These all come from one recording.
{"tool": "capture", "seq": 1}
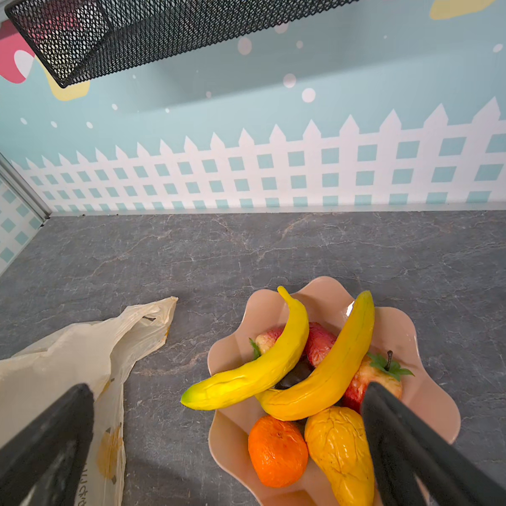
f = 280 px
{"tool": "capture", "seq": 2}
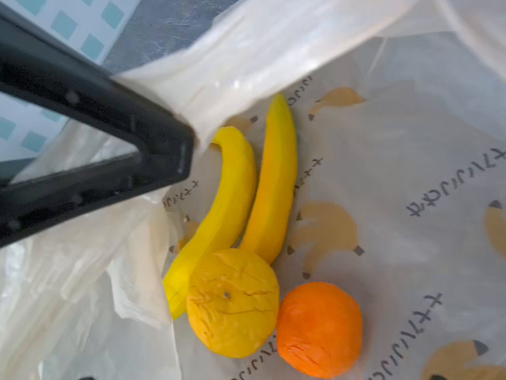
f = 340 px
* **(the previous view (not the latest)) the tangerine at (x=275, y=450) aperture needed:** 57 millimetres.
